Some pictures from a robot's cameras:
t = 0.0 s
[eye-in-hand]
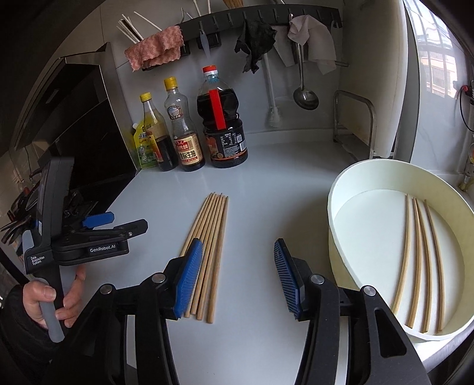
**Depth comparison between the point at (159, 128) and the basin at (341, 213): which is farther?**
the point at (159, 128)

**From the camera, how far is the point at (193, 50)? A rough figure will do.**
0.38 m

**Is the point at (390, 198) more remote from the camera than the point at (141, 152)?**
nope

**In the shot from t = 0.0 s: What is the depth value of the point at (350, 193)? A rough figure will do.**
0.25 m

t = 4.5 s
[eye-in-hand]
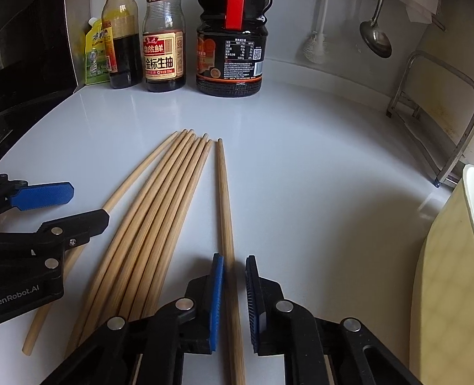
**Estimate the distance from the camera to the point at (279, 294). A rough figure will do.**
0.09 m

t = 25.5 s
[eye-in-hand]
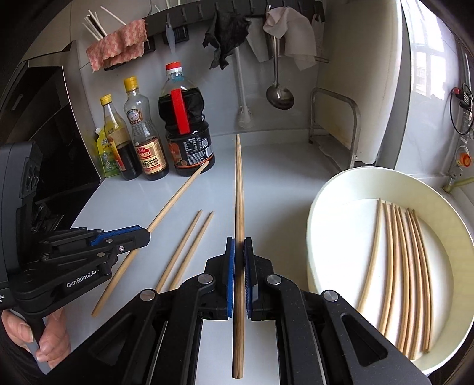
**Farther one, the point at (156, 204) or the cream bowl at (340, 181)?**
the point at (156, 204)

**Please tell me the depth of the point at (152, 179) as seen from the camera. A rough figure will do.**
0.42 m

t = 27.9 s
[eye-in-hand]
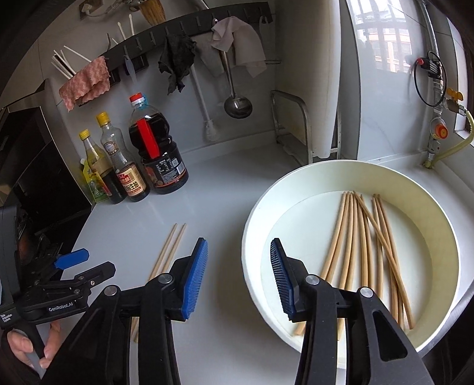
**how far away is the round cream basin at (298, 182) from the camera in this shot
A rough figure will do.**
0.28 m

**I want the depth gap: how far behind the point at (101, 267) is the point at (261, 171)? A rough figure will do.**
0.29 m

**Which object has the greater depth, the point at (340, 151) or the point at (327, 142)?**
the point at (340, 151)

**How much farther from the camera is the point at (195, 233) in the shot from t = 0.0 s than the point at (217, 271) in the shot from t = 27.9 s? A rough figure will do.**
0.04 m

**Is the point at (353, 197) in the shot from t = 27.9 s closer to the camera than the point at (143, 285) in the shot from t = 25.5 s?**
nope

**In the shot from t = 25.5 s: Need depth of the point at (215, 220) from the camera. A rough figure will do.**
0.30 m

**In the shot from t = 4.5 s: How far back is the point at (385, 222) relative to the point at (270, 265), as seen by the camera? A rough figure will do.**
0.03 m

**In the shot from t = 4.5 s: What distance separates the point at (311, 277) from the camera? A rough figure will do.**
0.13 m

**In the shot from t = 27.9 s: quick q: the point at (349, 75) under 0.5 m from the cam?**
yep

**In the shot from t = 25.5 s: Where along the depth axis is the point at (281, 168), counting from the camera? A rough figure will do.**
0.39 m

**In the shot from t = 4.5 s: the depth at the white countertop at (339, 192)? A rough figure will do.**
0.18 m

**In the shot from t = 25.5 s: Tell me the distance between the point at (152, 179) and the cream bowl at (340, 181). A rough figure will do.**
0.41 m

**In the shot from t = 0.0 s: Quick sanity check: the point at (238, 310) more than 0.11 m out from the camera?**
yep

